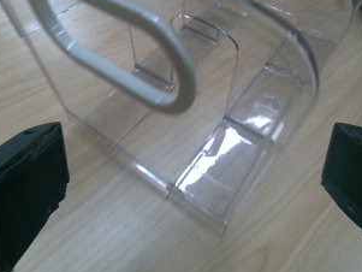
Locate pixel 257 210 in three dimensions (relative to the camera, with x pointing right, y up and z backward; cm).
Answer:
(5.3, -5.1, -17.9)

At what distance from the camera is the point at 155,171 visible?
7.58 inches

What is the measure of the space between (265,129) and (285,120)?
0.021 meters

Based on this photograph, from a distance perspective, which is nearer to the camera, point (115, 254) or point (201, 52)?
point (115, 254)

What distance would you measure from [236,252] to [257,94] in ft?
0.444

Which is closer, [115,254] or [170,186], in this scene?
[115,254]

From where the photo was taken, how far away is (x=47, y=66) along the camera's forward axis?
0.247 meters

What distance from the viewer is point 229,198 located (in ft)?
0.602

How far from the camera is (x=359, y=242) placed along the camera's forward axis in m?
0.169

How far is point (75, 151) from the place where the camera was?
0.654ft

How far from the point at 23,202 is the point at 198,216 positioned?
0.420ft

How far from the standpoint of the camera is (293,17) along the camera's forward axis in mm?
300

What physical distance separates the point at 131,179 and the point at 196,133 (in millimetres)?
63

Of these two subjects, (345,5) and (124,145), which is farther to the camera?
(345,5)

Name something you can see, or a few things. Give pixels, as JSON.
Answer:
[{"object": "white loop handle", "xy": [123, 63]}, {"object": "clear organizer", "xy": [237, 128]}]

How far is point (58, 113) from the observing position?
218 millimetres

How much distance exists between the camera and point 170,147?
0.668 feet

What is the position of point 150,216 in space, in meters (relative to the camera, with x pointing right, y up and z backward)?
(-0.020, -0.054, -0.175)
